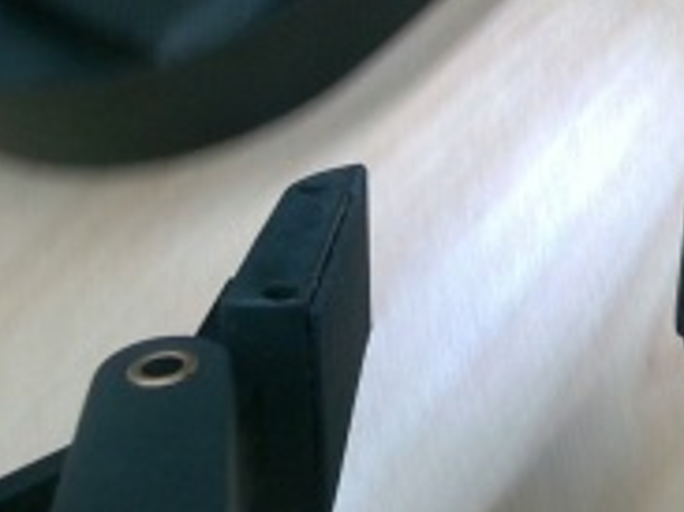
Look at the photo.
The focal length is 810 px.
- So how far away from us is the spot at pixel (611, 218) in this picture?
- 6.1 inches
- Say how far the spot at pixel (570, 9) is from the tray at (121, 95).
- 4.1 inches
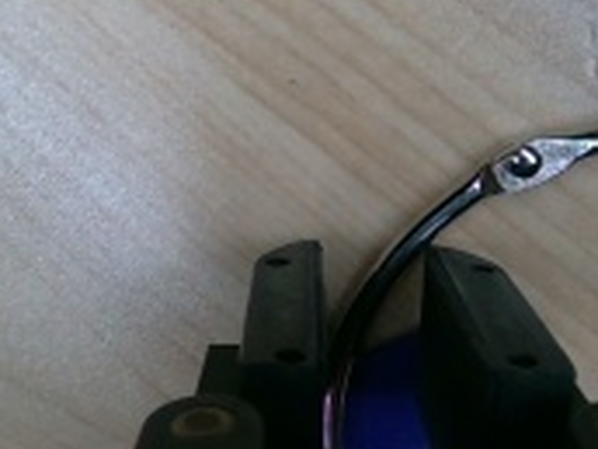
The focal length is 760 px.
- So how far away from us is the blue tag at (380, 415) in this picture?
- 3.9 inches
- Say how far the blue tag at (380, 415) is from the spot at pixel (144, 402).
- 1.5 inches
